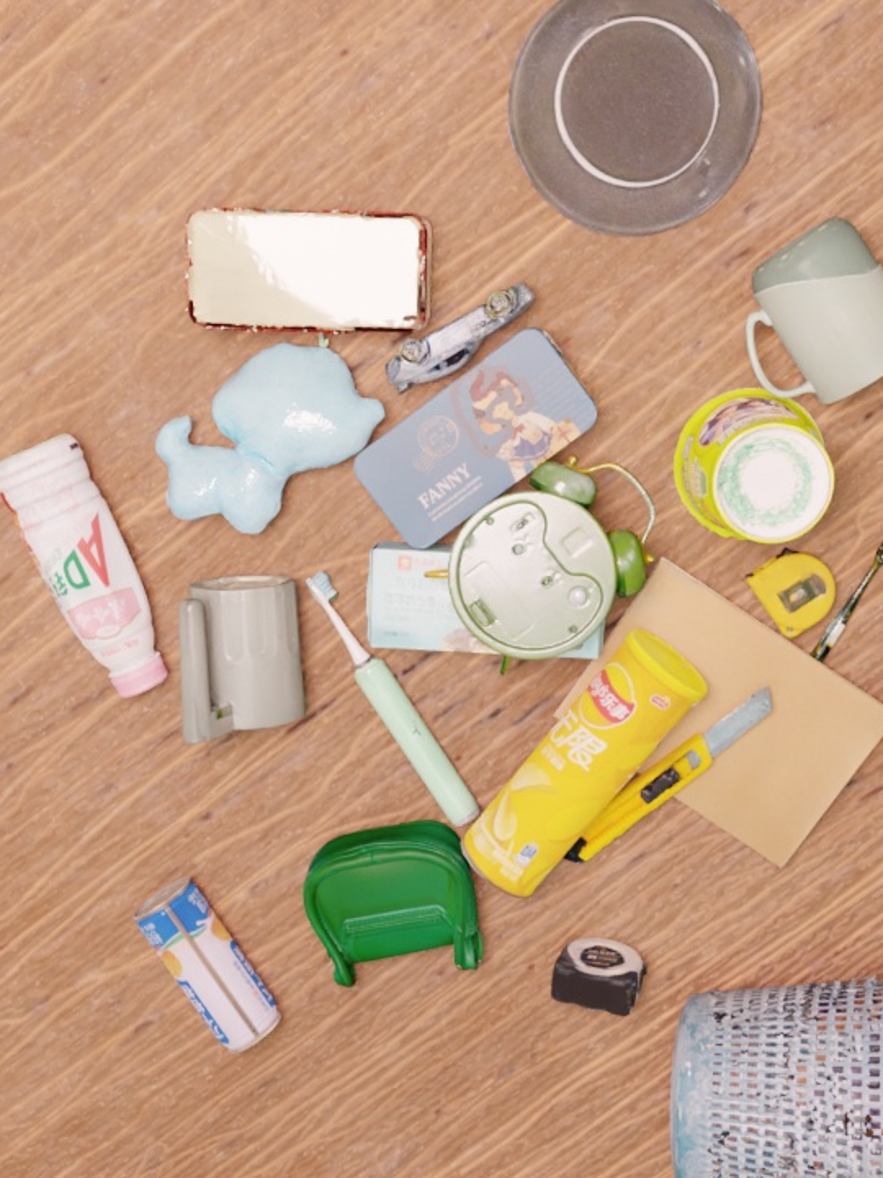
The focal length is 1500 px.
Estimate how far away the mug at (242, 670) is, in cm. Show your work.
Edge pixels: (242, 576), (242, 731)
Physical span across the view ≈ 11.3 cm
Span in the image = 731 - 576 = 155 px
Distance from the camera = focal length · physical span / span in the image = 1500 · 11.3 / 155 = 109.4 cm
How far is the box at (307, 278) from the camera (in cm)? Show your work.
Edge pixels: (187, 268), (429, 275)
Physical span across the view ≈ 17.1 cm
Span in the image = √((429 - 187)² + (275 - 268)²) = 242 px
Distance from the camera = focal length · physical span / span in the image = 1500 · 17.1 / 242 = 106.0 cm
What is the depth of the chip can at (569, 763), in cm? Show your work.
Edge pixels: (679, 653), (481, 877)
Physical span across the view ≈ 22.2 cm
Span in the image = √((679 - 481)² + (877 - 653)²) = 299 px
Distance from the camera = focal length · physical span / span in the image = 1500 · 22.2 / 299 = 111.4 cm
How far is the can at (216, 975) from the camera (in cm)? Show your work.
Edge pixels: (158, 891), (262, 1039)
Physical span across the view ≈ 14.1 cm
Span in the image = √((262 - 158)² + (1039 - 891)²) = 181 px
Distance from the camera = focal length · physical span / span in the image = 1500 · 14.1 / 181 = 116.9 cm
